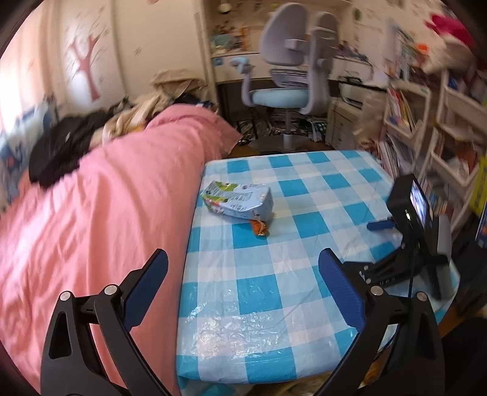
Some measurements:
A straight line from the squashed drink carton @ (236, 199) to the desk chair @ (289, 76) would be 657 mm long.
The longest side of the squashed drink carton is approximately 130 mm.
The camera is separated from the pink duvet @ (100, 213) by 299 mm.
Of the squashed drink carton and the worktop, the one with the larger depth is the squashed drink carton.
The photo places the orange wrapper at a depth of 304 mm.
